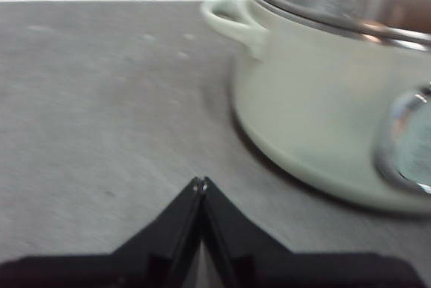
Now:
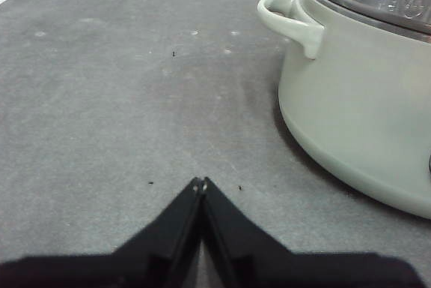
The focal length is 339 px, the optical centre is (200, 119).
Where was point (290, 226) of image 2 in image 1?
hidden
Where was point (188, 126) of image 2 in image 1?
[146, 132]
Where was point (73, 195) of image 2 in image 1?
[28, 212]
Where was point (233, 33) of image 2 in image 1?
[185, 37]
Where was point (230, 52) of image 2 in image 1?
[184, 55]
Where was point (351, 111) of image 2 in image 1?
[298, 110]
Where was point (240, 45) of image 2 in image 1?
[195, 48]
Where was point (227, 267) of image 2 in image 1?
on the gripper
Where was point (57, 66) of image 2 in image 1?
[4, 77]
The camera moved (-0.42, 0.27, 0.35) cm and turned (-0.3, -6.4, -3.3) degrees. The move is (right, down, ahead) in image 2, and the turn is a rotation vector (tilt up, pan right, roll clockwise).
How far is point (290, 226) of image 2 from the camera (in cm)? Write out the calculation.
Match in image 1: hidden, so can't triangulate
Depth by eye ≈ 24.3 cm
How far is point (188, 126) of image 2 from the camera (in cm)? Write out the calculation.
Match in image 1: (146, 132)
Lens distortion: small
Without the rotation = (146, 132) rotated by (0.3, 6.4, 3.3) degrees = (184, 128)
Shift in x = 184 - 188 = -4 px, too small to triangulate
Depth by eye ≈ 33.8 cm
